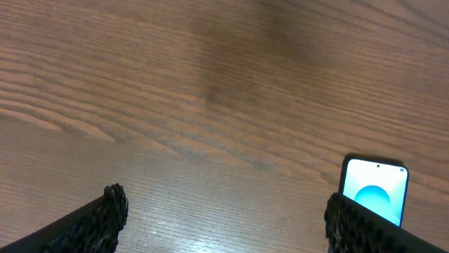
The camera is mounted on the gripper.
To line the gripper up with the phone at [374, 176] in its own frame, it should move 174mm right and 95mm down.
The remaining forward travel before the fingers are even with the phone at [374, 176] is 141mm.
